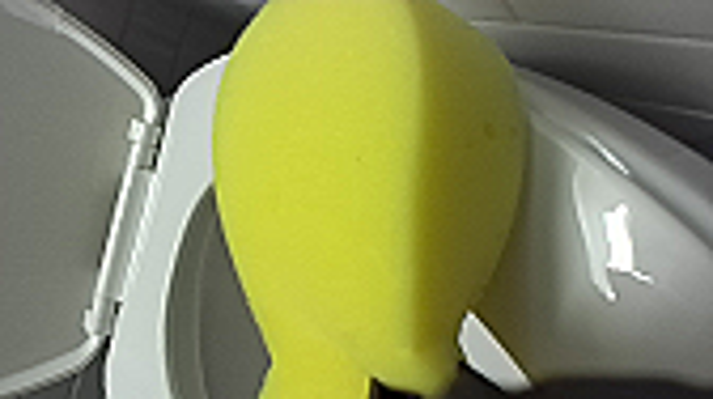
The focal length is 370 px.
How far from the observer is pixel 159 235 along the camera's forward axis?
32.8cm

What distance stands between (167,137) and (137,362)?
0.655 feet

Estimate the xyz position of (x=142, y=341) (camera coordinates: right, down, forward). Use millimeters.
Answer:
(-180, 123, 326)

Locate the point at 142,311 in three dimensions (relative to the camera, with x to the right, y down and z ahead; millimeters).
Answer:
(-183, 98, 331)

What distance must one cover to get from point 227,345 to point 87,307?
5.45 inches

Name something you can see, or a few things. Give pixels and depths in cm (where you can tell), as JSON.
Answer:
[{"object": "open lid", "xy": [53, 159], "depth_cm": 31.2}, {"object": "seat", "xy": [159, 278], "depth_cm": 32.4}, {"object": "sponge", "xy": [371, 193]}]

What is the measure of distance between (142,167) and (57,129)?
0.227ft

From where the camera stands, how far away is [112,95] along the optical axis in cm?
32.2

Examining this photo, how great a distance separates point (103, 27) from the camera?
48.4cm

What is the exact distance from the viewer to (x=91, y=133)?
0.32m

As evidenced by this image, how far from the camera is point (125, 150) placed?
340 millimetres

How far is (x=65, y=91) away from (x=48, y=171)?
7.0 cm

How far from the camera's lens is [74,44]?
0.968 feet

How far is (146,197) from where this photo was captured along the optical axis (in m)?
0.34

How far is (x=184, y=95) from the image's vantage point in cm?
31.4
